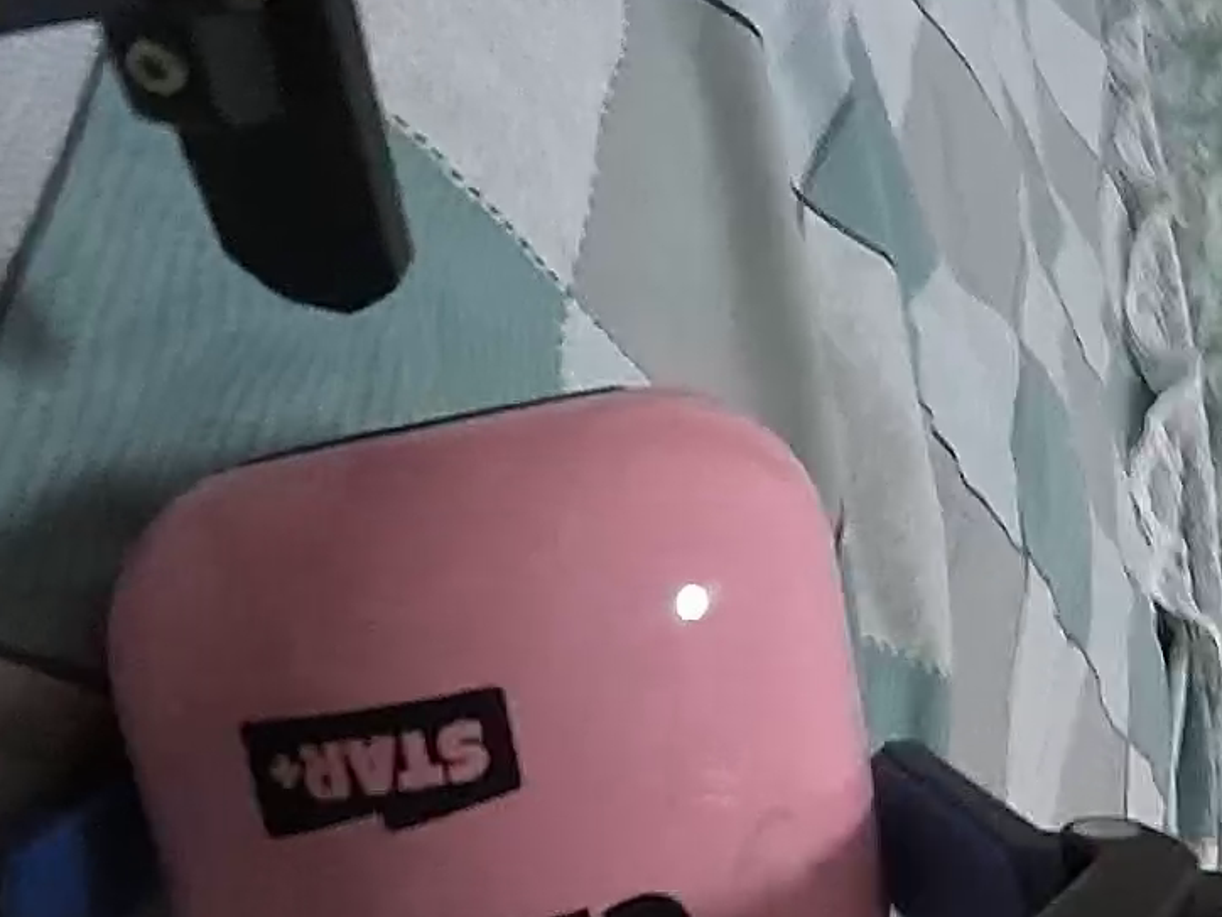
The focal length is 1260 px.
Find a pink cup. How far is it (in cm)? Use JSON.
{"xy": [497, 732], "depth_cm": 9.5}
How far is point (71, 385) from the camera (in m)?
0.138
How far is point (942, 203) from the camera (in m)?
0.437
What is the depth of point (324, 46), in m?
0.087
